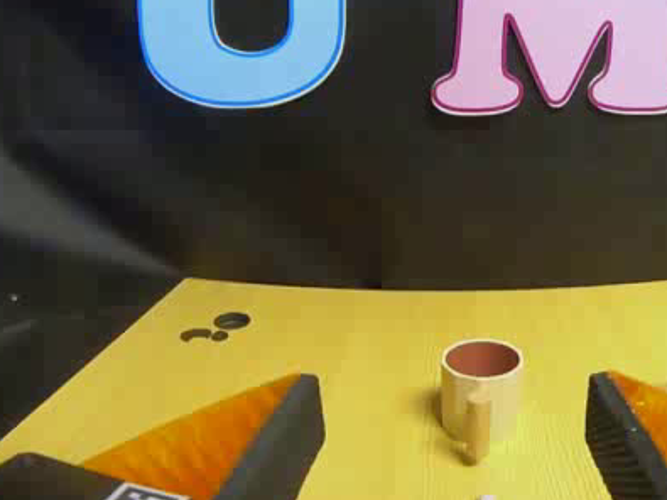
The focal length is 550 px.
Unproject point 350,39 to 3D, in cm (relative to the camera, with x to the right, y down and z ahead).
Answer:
(1.3, -29.0, 61.9)

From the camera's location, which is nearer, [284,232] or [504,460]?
[504,460]

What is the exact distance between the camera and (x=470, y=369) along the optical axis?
0.530 metres

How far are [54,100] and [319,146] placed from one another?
0.412m

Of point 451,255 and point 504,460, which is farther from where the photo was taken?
point 451,255

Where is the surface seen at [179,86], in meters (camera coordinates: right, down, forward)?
(-0.212, -0.232, 0.672)

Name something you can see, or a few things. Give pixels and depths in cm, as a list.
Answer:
- wooden desktop [395, 367]: 64.3 cm
- tan cup [480, 389]: 46.3 cm

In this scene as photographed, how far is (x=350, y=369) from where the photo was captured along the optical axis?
64.7 centimetres

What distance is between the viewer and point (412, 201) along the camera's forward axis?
735mm

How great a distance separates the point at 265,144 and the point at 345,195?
0.439 ft

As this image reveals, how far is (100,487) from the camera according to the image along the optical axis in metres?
0.095

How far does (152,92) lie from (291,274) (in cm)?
36.4

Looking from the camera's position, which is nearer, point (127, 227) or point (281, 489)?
point (281, 489)

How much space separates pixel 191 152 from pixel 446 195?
36.2 cm

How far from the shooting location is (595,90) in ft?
1.974

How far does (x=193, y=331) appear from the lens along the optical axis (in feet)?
2.408

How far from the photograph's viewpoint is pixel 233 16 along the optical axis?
24.18 inches

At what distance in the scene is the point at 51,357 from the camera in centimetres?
79.8
